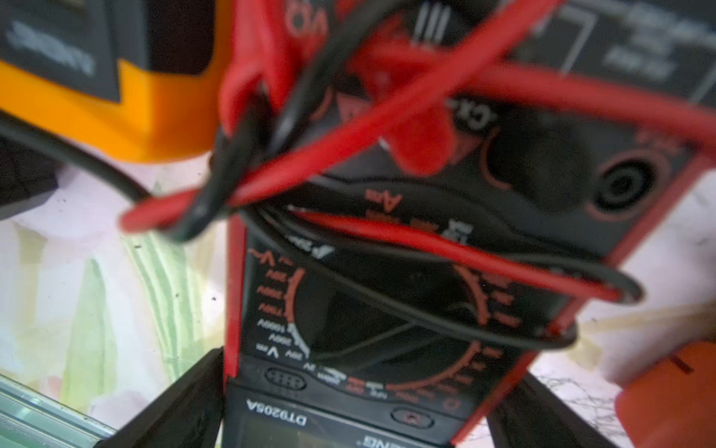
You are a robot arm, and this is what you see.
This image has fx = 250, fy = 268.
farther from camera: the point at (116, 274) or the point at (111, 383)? the point at (111, 383)
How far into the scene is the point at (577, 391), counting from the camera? roughly 9.7 centimeters
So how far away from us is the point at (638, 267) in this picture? roughly 7.3 centimeters
